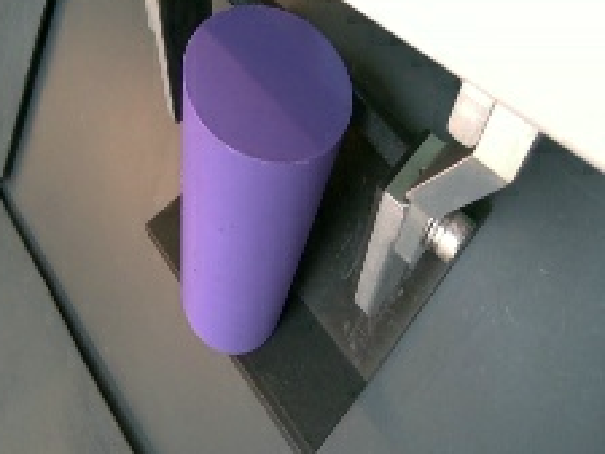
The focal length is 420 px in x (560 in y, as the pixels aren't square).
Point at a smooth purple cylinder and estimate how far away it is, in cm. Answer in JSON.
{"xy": [267, 114], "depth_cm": 11.4}
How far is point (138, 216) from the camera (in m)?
0.275
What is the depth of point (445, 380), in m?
0.182
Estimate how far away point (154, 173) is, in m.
0.264
